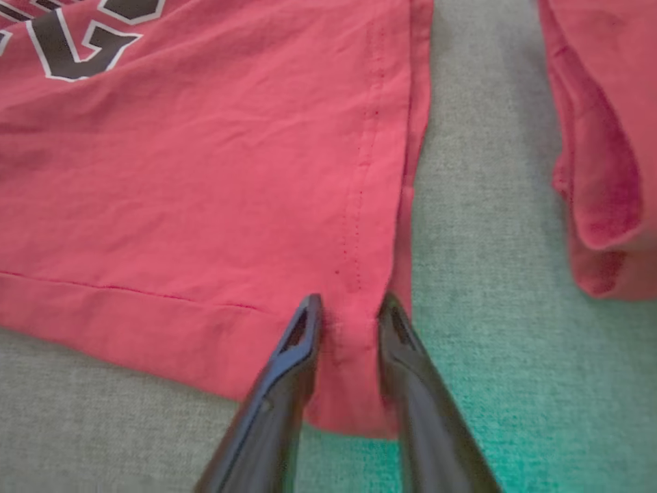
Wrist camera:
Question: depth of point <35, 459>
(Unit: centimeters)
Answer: It's roughly 10.5 centimeters from the lens.

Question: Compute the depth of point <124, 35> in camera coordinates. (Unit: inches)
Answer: I'd estimate 7.1 inches.

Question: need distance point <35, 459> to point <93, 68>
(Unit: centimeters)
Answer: Looks like 16.8 centimeters.

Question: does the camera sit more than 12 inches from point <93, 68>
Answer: no

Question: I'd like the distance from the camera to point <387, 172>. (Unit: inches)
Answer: Its depth is about 5.0 inches.

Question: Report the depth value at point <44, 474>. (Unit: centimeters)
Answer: Roughly 10.2 centimeters from the viewpoint.

